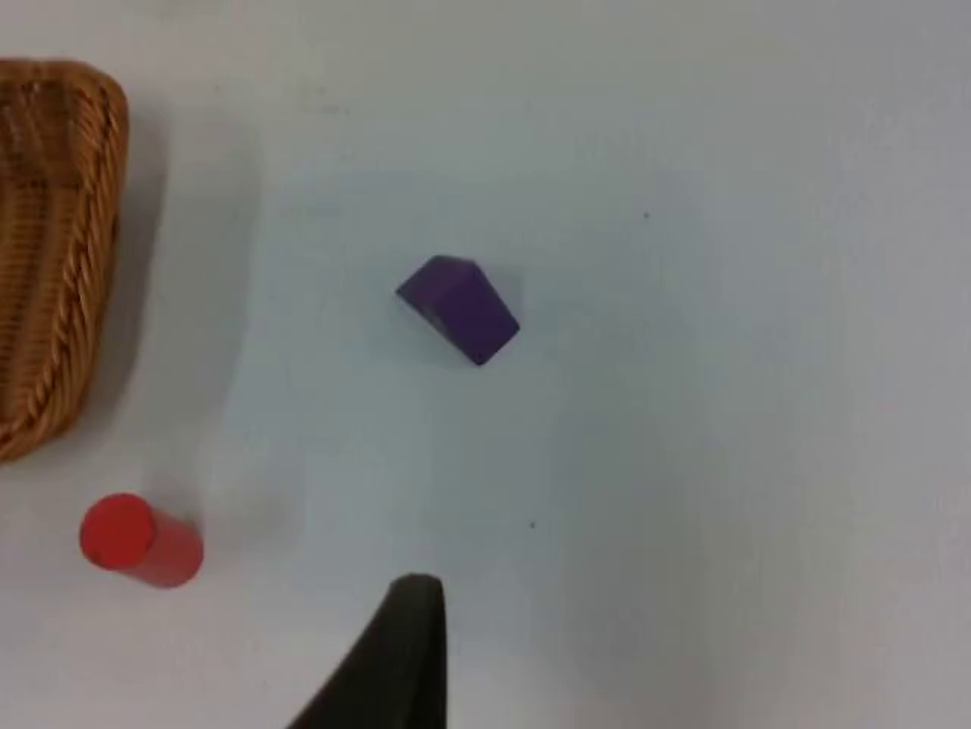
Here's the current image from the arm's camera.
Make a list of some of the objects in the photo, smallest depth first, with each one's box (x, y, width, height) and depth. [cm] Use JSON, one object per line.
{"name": "red cylinder", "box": [79, 494, 124, 94], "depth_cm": 35.2}
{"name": "purple block", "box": [398, 255, 121, 111], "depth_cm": 41.4}
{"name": "brown wicker basket", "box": [0, 61, 127, 401], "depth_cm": 45.0}

